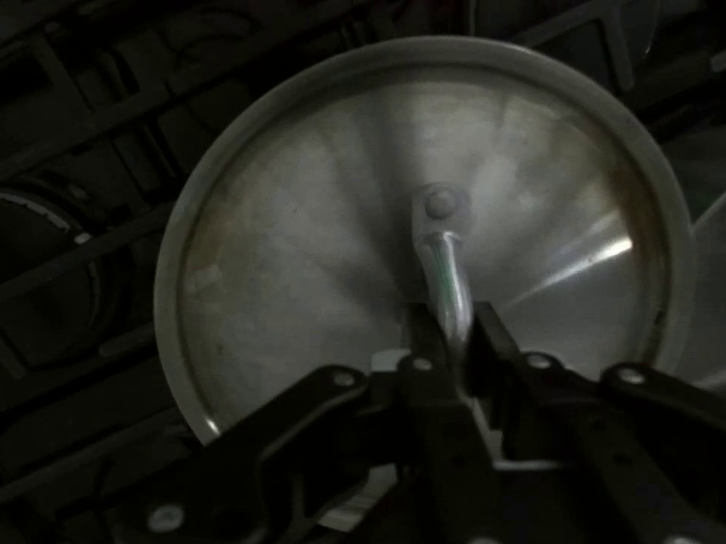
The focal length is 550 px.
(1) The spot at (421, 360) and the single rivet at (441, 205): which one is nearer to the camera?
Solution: The spot at (421, 360), I think.
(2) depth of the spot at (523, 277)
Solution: About 180 millimetres.
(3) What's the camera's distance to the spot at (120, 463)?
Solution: Approximately 384 millimetres.
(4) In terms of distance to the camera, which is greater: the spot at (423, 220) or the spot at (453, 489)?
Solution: the spot at (423, 220)
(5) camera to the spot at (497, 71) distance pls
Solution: Roughly 173 millimetres from the viewpoint.
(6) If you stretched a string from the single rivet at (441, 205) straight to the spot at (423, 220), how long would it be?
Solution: 7 millimetres or so.
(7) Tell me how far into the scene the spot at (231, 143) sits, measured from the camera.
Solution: Roughly 176 millimetres from the viewpoint.
